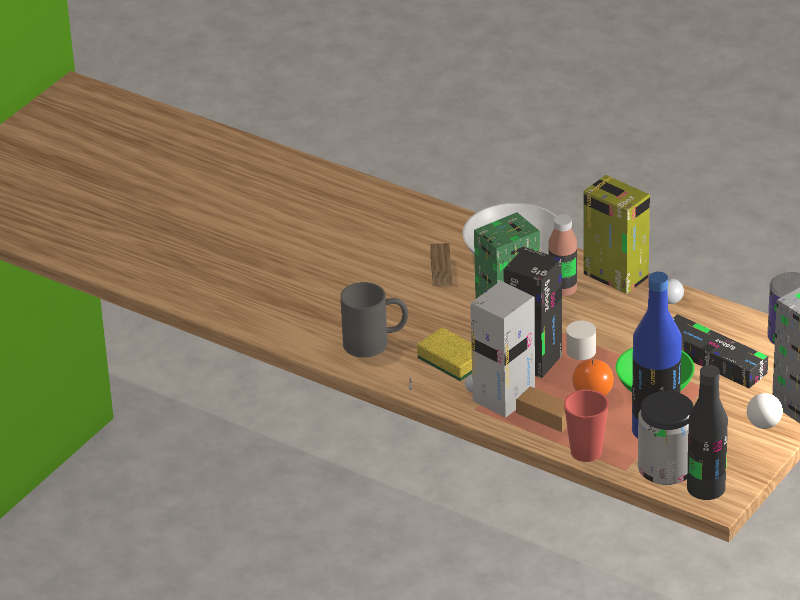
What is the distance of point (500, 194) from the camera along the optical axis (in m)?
7.142

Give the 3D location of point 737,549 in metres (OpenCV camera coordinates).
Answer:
(0.647, 0.478, 6.167)

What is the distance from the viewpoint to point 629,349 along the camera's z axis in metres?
5.230

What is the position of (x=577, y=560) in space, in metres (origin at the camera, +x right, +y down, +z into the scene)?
(0.340, 0.499, 6.157)

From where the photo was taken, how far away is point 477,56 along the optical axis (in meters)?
7.600

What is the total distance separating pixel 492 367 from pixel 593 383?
0.168 metres

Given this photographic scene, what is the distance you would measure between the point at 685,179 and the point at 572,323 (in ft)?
6.350

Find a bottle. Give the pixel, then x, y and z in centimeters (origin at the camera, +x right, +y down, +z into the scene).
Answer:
[655, 349], at (39.6, 7.7, 498.9)

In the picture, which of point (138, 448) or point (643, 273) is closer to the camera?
point (643, 273)

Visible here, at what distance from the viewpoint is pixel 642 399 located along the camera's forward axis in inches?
199.08

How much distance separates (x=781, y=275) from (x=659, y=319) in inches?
14.57

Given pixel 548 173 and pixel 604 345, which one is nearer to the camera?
pixel 604 345

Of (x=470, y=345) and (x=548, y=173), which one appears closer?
(x=470, y=345)

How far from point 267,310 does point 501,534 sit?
100.9cm

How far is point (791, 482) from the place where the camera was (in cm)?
632.1

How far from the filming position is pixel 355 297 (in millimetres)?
5316

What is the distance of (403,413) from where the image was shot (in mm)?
5219

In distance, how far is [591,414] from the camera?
5.078 meters
